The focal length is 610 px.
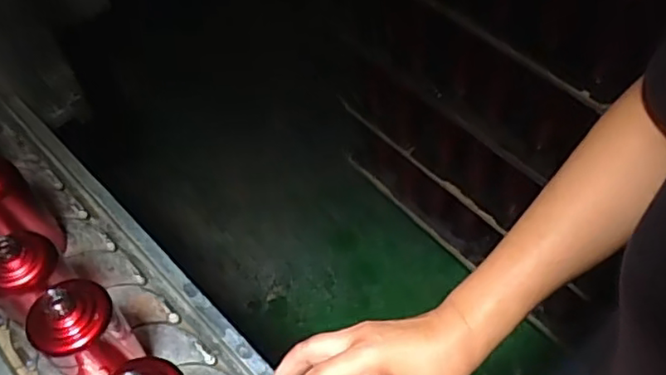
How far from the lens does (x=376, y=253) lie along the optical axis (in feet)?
5.597

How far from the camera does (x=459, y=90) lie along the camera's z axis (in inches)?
50.17

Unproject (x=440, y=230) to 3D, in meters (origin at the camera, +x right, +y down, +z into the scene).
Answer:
(0.289, 0.118, 1.646)

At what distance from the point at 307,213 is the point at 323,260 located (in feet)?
0.905

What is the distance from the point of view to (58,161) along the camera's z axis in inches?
37.18

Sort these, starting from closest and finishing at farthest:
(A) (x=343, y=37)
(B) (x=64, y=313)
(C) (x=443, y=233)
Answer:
(B) (x=64, y=313), (A) (x=343, y=37), (C) (x=443, y=233)

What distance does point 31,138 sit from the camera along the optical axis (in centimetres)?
98.0

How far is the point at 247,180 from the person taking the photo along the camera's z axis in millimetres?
1834

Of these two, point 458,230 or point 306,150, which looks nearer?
point 458,230

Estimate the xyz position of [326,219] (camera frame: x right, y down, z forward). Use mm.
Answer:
(-20, 93, 1731)

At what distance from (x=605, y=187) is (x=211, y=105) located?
4.504ft

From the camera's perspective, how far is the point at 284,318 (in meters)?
1.580

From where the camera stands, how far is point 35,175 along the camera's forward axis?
37.15 inches

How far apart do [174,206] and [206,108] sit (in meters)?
0.329

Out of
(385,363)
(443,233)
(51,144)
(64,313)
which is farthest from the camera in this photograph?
(443,233)

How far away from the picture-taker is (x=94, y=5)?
55.01 inches

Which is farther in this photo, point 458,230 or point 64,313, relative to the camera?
point 458,230

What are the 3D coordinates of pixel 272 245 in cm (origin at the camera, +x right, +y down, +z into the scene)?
(-19.3, 18.8, 192.2)

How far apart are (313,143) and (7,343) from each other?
3.725 feet

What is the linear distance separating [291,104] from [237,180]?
1.003 ft

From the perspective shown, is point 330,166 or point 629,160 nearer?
point 629,160

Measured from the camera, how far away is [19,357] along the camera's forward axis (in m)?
0.753
